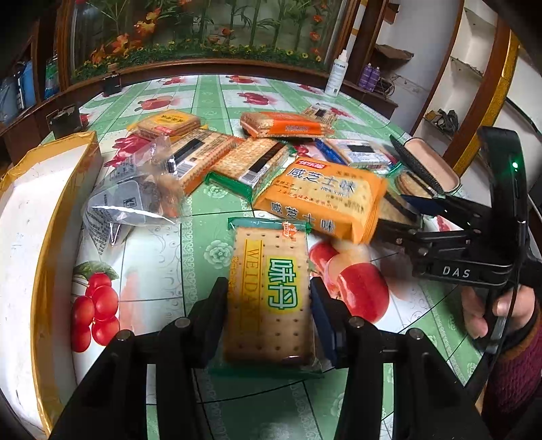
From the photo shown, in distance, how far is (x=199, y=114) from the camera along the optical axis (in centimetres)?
28.5

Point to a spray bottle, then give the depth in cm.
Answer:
(335, 76), 50.4 cm

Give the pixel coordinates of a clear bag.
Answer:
(136, 200)

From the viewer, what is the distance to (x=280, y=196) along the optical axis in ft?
0.54

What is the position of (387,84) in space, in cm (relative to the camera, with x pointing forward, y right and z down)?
(115.9, 93.2, -113.1)

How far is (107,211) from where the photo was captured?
4.11 inches

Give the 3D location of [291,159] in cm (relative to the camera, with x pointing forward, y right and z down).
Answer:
(23.8, 2.6, -8.1)

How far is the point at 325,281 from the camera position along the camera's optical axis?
146 millimetres

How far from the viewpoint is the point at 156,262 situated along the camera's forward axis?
0.425ft

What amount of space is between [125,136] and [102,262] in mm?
202

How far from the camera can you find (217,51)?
87.1cm

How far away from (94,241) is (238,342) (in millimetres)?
117

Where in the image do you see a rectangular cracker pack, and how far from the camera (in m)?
(271, 325), 0.098 m

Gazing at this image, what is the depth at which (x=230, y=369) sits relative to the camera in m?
0.08

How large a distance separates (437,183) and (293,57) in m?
1.31

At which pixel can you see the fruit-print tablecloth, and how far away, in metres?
(152, 271), 0.125 metres

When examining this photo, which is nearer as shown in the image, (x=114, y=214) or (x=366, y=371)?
(x=366, y=371)

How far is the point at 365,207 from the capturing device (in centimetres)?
14.5

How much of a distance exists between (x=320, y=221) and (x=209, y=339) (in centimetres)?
11.0

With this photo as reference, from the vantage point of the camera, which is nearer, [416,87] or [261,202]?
[261,202]

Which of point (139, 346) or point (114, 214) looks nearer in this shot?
point (139, 346)
